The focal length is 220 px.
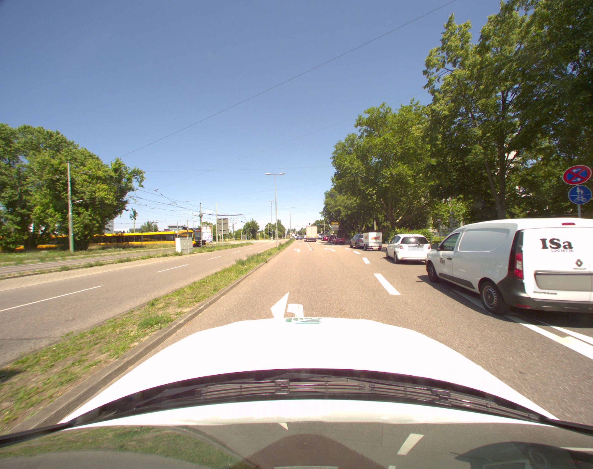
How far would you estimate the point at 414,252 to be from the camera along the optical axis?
10.7 metres

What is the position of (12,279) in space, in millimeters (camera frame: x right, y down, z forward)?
(-12908, 2027, 9936)

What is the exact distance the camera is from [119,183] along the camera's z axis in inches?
1309

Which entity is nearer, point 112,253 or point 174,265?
point 174,265

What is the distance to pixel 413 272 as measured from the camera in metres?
8.52

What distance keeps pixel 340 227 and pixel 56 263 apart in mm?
65569

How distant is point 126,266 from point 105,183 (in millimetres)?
25999

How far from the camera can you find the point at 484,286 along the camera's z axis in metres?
4.40

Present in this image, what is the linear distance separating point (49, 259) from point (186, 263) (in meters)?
13.6

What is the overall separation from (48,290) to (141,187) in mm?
33165

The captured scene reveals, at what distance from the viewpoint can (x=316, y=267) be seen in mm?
10231

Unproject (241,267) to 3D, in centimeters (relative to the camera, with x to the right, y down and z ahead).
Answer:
(-283, 160, 1049)

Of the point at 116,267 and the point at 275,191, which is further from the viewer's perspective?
the point at 275,191

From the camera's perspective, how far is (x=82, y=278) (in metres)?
10.0

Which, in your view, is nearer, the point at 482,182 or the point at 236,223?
the point at 482,182

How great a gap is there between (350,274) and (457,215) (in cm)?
2405

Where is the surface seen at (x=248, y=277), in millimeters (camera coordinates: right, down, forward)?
(-1938, 1626, 8190)

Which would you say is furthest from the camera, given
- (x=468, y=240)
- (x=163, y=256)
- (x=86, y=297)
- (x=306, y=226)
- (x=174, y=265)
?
(x=306, y=226)

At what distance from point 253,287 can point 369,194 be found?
3235 cm

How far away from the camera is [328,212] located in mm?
60765

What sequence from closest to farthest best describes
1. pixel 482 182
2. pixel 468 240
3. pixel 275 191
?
pixel 468 240
pixel 482 182
pixel 275 191

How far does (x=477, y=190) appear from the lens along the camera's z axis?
55.5ft

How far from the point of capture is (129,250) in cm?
3099
